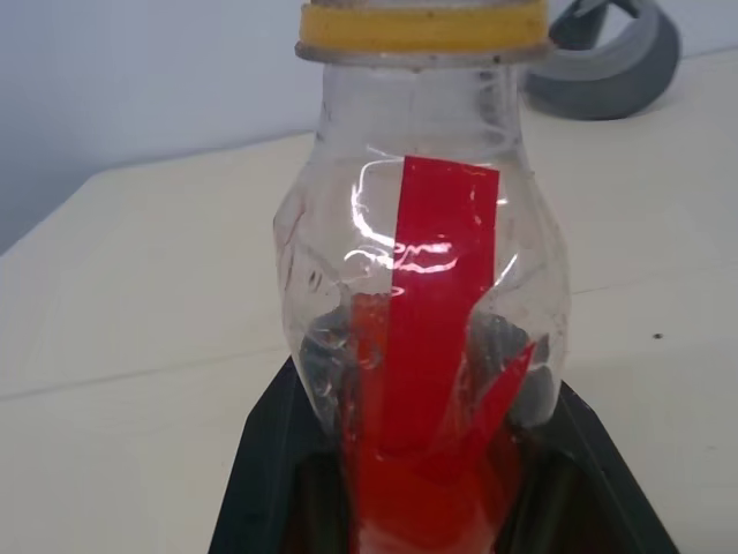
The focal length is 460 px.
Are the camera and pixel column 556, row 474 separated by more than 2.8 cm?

yes

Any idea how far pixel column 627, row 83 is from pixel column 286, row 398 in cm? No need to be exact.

around 44 cm

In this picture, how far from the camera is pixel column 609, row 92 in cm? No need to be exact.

around 39 cm

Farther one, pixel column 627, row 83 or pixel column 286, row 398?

pixel column 627, row 83

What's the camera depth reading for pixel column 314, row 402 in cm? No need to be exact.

around 7 cm

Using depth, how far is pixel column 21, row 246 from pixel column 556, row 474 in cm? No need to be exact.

around 53 cm

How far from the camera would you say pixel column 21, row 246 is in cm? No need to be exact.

around 44 cm

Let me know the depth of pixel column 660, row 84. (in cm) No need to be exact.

around 38 cm

